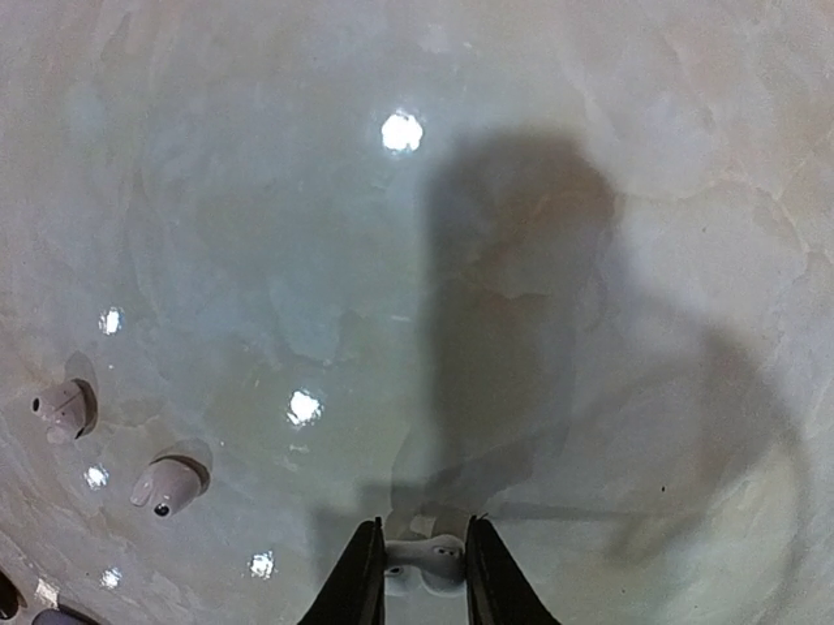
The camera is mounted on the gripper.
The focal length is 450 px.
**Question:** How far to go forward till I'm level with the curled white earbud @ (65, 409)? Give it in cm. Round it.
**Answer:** 1 cm

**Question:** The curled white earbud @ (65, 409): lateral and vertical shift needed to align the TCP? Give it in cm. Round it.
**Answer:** left: 10 cm, up: 2 cm

